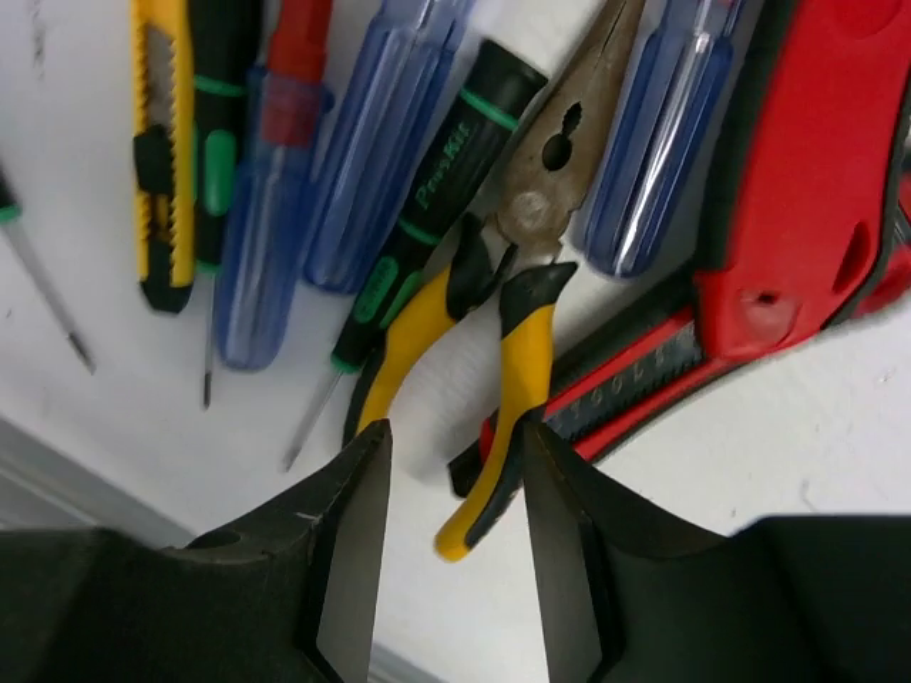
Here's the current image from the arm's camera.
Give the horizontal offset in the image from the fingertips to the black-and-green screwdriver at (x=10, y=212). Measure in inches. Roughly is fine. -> 5 inches to the left.
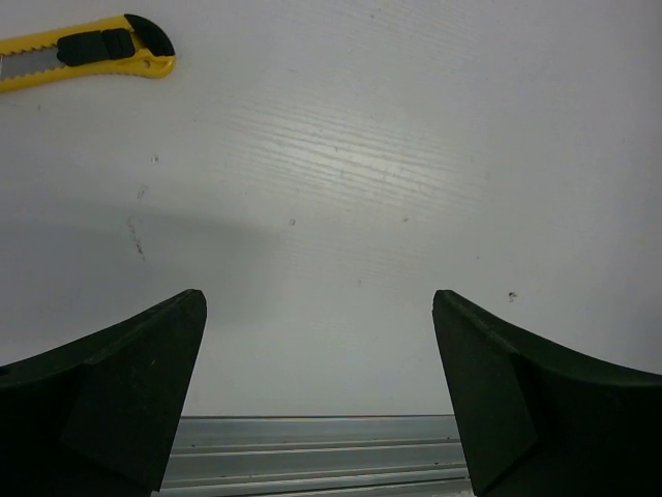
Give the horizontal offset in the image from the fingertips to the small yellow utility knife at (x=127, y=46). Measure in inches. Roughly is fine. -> 4 inches to the left.
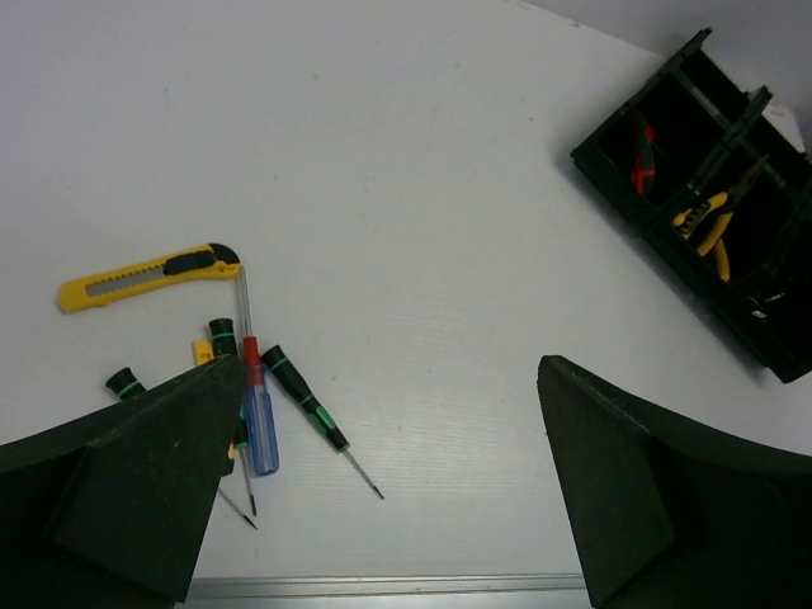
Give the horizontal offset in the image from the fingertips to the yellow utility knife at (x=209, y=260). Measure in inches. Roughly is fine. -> 6 inches to the left.
